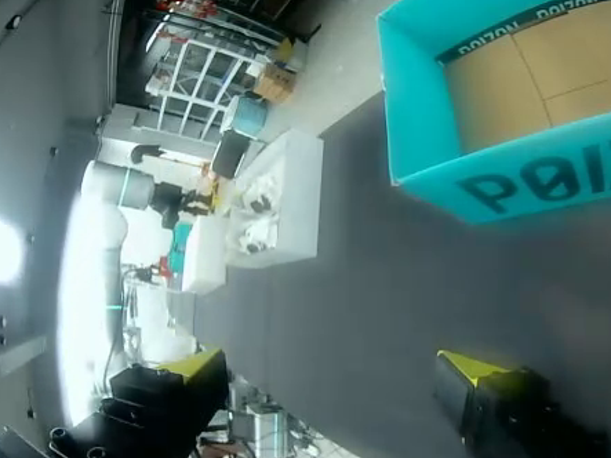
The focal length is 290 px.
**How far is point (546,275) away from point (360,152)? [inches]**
About 16.4 inches apart.

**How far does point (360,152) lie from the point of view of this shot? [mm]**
564 millimetres from the camera.

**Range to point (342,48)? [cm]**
Close to 235.5 centimetres.

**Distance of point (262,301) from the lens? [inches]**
Roughly 32.9 inches.

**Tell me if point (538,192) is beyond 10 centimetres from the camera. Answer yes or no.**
yes

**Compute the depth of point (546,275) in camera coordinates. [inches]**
About 9.1 inches.

